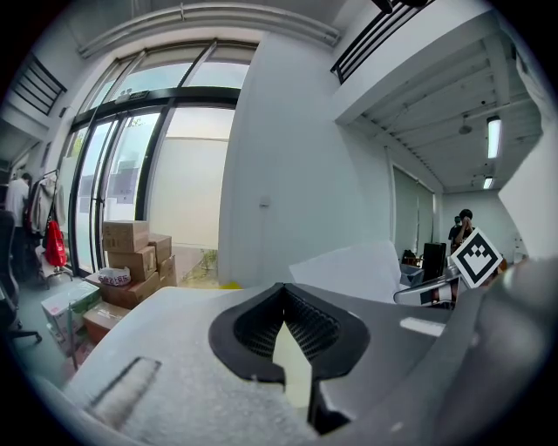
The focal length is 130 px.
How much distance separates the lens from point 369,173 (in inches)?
59.85

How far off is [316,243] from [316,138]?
1115mm

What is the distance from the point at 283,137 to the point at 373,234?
63.54 inches

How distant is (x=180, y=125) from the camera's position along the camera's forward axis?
3.773 feet

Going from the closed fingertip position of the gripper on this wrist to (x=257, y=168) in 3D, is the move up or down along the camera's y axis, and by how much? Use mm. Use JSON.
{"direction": "up", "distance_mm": 508}

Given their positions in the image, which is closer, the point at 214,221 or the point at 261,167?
the point at 261,167

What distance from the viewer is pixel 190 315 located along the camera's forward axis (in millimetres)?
322

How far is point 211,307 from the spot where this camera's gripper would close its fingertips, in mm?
464

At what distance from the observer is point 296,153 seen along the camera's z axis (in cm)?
119.9

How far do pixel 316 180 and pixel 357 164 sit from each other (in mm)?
711

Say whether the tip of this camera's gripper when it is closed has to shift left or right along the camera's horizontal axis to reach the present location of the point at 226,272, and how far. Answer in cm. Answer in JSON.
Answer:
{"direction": "left", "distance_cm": 45.9}

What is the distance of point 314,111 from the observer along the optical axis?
4.166 ft

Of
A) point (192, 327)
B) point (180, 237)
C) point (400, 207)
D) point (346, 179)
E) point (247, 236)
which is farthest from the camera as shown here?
point (400, 207)

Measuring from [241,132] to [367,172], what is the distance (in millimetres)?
1584

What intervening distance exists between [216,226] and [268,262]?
65.2 cm

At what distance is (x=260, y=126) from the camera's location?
109.0 cm

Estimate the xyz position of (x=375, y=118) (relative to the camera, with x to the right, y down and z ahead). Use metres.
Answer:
(1.362, -1.490, 1.373)

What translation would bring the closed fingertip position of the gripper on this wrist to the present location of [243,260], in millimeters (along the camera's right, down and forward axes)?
(-323, 279, 954)

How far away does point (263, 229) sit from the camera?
111.4 cm

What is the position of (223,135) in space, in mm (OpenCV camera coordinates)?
(-664, -988, 1299)

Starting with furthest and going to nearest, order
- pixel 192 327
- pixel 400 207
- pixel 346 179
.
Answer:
pixel 400 207
pixel 346 179
pixel 192 327

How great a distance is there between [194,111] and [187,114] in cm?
10.8

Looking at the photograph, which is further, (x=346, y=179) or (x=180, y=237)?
(x=346, y=179)

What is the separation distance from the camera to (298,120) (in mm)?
1208

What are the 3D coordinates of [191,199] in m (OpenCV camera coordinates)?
(-0.937, -0.218, 1.217)

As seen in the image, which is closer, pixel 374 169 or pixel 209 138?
pixel 209 138

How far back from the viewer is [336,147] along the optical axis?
1349 mm
